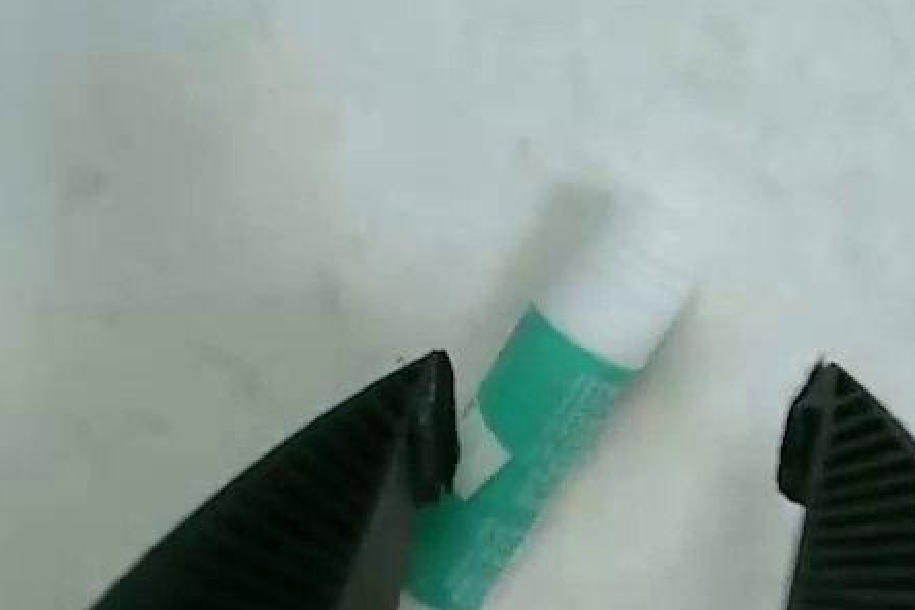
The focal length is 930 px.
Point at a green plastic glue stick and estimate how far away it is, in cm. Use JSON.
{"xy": [602, 316], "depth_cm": 14.7}
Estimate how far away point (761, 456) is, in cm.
16.0
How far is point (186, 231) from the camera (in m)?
0.18
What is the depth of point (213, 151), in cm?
18.2
